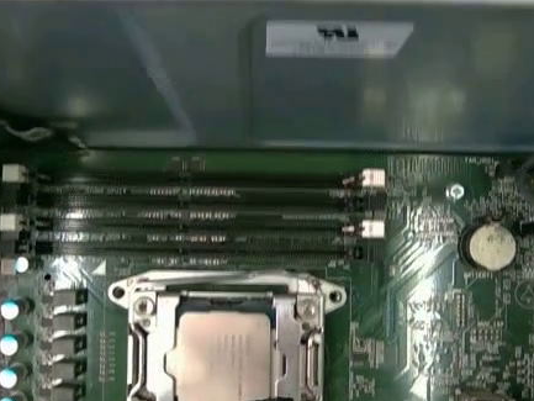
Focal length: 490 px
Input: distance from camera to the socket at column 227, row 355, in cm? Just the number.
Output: 20.4
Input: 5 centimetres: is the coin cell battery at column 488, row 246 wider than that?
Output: Nope.
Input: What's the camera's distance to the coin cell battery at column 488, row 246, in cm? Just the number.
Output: 20.7
